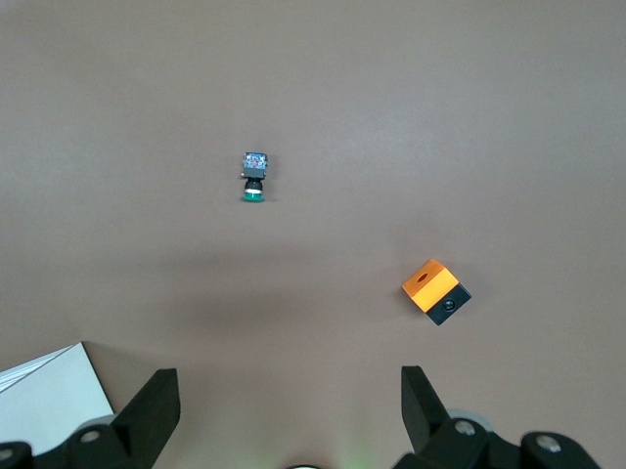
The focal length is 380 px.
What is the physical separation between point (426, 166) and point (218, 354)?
0.49 metres

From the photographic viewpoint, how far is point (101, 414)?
2.167 feet

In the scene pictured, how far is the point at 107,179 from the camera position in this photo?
2.122ft

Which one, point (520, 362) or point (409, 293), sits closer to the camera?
point (409, 293)

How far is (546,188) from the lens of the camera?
632 mm

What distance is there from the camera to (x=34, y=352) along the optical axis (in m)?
0.69

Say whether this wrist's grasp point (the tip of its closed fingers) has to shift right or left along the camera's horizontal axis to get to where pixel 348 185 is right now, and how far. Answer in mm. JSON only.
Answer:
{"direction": "right", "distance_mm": 67}

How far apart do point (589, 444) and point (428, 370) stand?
0.33 meters

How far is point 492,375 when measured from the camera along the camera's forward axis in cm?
68.0

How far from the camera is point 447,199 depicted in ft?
2.09

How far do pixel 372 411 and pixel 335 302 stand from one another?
0.22 m

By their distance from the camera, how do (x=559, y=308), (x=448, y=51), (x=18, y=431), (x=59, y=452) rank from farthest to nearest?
(x=559, y=308) → (x=448, y=51) → (x=18, y=431) → (x=59, y=452)

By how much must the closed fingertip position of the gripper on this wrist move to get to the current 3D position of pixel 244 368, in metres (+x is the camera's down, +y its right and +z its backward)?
(0.183, -0.119, -0.525)

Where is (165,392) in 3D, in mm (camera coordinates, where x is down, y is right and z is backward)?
(58, -55, -138)

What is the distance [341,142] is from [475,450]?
57.5cm

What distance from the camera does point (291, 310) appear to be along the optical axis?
2.203ft

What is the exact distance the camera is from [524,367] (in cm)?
67.6

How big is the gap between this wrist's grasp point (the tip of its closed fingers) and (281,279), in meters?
0.50

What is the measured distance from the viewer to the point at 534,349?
0.67m

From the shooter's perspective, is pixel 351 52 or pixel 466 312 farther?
pixel 466 312

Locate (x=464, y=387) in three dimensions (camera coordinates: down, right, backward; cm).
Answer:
(27.6, 27.1, -68.4)

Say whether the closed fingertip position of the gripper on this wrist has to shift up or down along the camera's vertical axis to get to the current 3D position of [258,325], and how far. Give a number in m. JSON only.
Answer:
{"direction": "down", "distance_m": 0.101}

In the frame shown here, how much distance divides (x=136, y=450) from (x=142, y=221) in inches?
23.59

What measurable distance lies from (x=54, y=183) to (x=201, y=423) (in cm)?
50.8

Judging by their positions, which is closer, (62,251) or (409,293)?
(409,293)

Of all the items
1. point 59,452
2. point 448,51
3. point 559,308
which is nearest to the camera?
point 59,452

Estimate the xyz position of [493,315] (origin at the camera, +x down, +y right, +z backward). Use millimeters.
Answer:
(140, 314, -664)
